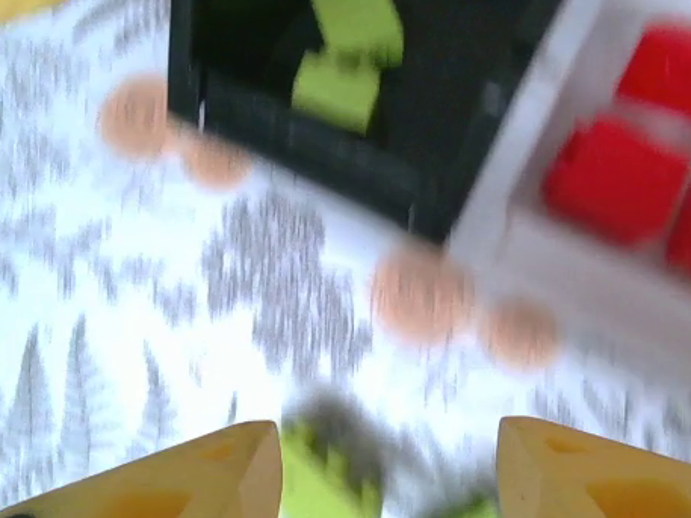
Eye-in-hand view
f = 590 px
distance from camera to the white bin seen at x=605, y=269? It may not be in the frame, in which case answer null. 18.9 centimetres
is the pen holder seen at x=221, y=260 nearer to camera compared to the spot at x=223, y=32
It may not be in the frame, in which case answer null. null
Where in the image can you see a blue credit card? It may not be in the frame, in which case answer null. null
